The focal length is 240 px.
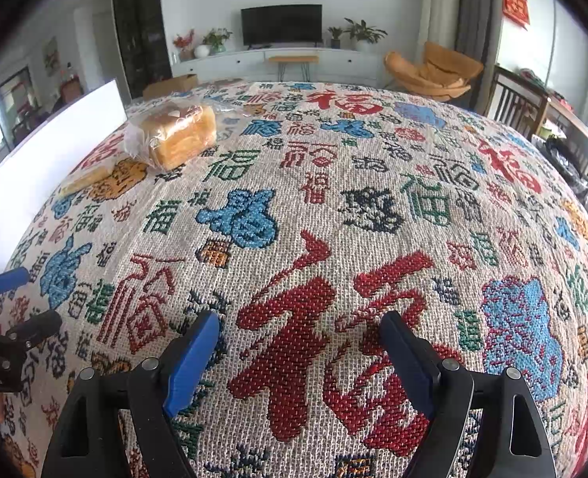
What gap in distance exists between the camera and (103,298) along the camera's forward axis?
0.404 ft

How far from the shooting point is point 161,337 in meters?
0.11

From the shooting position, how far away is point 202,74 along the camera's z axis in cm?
222.9

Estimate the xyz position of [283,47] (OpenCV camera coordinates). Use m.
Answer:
(-0.117, -2.103, 2.059)

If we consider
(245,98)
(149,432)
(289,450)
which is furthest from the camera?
(245,98)

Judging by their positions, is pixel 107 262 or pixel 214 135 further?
pixel 214 135

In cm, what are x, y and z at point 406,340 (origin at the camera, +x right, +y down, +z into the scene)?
(4.5, 4.0, 8.3)

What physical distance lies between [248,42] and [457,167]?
2.89 metres

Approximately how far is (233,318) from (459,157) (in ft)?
0.94

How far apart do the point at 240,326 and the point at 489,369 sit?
143 mm

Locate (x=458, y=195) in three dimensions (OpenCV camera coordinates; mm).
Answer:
(139, -39, 170)

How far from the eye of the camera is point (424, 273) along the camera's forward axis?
0.13m

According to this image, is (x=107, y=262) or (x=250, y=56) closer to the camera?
(x=107, y=262)

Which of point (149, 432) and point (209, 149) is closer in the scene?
point (149, 432)

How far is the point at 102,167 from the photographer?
21.4 cm

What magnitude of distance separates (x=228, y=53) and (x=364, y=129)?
9.133 ft

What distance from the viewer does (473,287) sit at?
0.12m

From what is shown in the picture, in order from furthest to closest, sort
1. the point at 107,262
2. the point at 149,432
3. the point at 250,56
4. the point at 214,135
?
1. the point at 250,56
2. the point at 214,135
3. the point at 107,262
4. the point at 149,432

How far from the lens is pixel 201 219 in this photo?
16.5 centimetres

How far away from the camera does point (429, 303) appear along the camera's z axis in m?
0.12

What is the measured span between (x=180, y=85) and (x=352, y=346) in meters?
2.91

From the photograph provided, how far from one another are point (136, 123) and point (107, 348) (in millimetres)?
220

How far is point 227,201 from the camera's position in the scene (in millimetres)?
177
